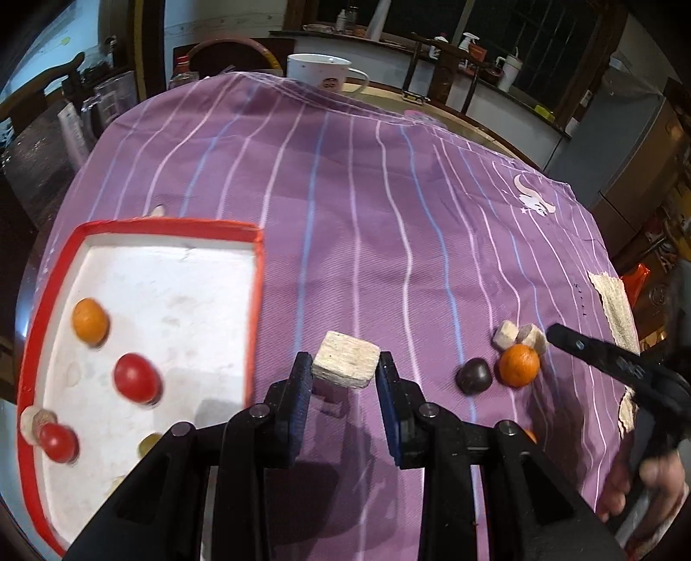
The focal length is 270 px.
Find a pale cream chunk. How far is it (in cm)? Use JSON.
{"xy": [346, 359], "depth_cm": 10.9}
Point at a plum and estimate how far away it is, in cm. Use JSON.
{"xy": [473, 376], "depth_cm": 16.8}
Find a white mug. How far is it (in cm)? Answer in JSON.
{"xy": [319, 71], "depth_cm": 29.4}
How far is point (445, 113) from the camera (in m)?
0.662
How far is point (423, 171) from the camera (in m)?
0.317
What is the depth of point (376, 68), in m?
1.072
